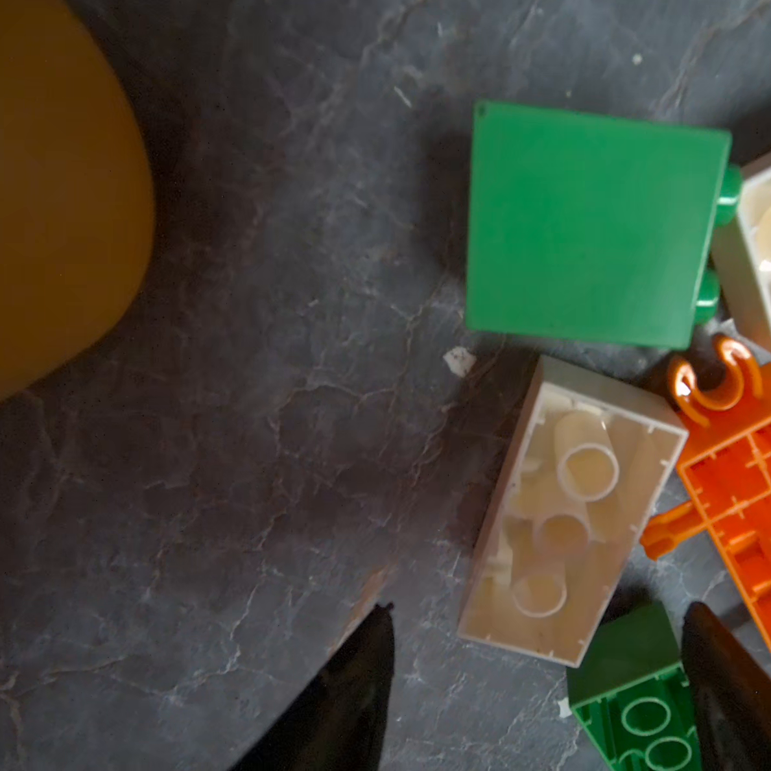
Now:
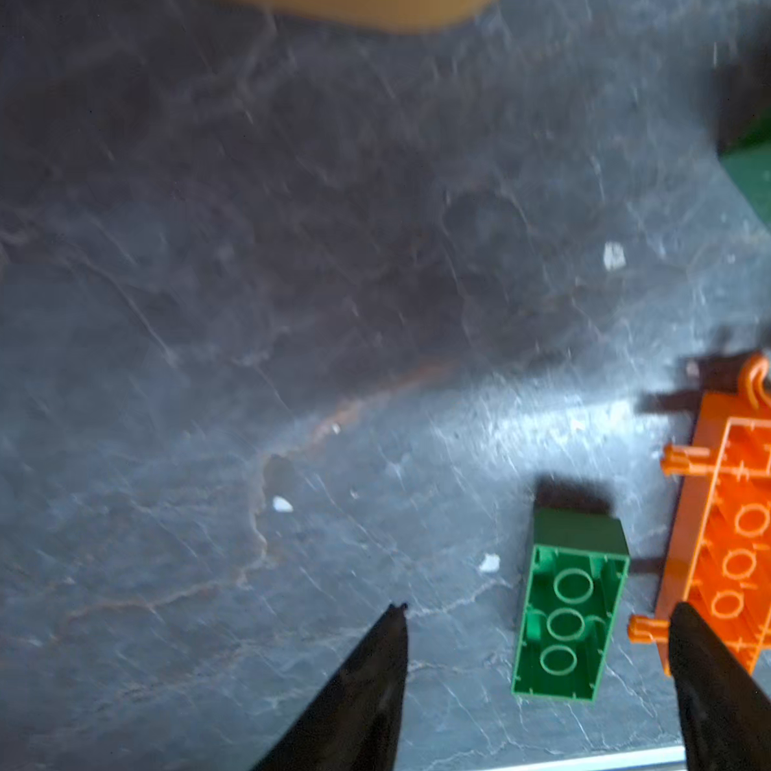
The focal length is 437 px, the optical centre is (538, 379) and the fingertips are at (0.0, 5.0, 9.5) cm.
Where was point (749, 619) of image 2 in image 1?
out of view
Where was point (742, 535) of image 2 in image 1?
out of view
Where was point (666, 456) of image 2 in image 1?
[644, 542]
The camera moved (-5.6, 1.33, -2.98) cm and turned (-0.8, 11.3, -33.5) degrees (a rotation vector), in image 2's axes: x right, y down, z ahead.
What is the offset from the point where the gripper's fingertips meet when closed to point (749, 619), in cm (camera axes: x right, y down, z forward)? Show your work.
Match in image 1: out of view, so can't triangulate
Estimated depth ≈ 15.4 cm
Right of the camera ≈ 7.5 cm
Down from the camera ≈ 7.9 cm
Offset = (right, down, depth) − fingertips = (7.5, 7.9, 15.4) − (0.0, 5.0, 9.5) = (7.5, 2.9, 5.9) cm
Would the fingertips close on that exact spot? no
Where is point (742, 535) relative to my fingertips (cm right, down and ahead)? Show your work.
Match in image 1: out of view, so can't triangulate
Estimated depth ≈ 14.4 cm
Right of the camera ≈ 6.8 cm
Down from the camera ≈ 4.8 cm
Offset = (right, down, depth) − fingertips = (6.8, 4.8, 14.4) − (0.0, 5.0, 9.5) = (6.8, -0.2, 4.9) cm
Would the fingertips close on that exact spot? no
